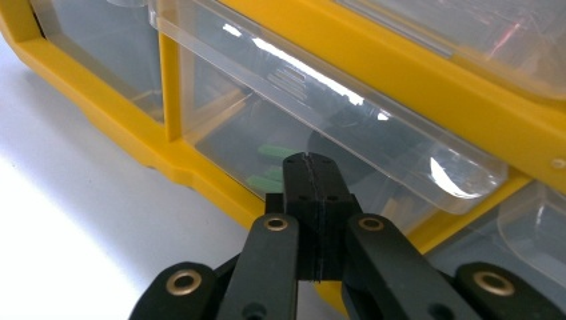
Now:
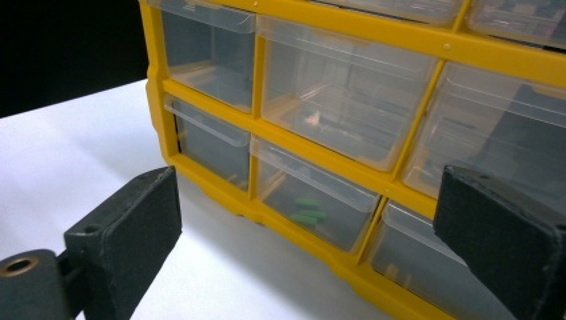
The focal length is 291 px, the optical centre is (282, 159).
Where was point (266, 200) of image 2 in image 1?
[202, 144]
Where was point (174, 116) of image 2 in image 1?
out of view
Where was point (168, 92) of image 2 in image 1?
out of view
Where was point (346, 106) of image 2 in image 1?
out of view
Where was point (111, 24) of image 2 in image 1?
out of view
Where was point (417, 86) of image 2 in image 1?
out of view
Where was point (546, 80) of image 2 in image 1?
out of view
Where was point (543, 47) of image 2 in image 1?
out of view
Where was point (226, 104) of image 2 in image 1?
out of view
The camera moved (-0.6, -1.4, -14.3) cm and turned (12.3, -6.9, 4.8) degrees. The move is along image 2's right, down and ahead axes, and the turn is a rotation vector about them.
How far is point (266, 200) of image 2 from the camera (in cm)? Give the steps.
Match in image 1: (202, 144)
Lens distortion: small
Corrected for the turn = (202, 144) rotated by (-12.3, 6.9, -4.8) degrees = (240, 212)
Shift in x = 240 − 266 = -26 px
Pixels from centre = 240 − 282 = -42 px
Depth = (focal length × move right − pixels from centre × move ahead) / shift = (291 × (-0.6) − (-42) × (-14.3)) / (-26) = (-174.6 − 600.6) / (-26) = -775.2 / (-26) = 29.8 cm
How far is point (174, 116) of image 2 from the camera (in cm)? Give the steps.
Match in image 1: out of view, so can't triangulate
Depth by eye ≈ 32.7 cm
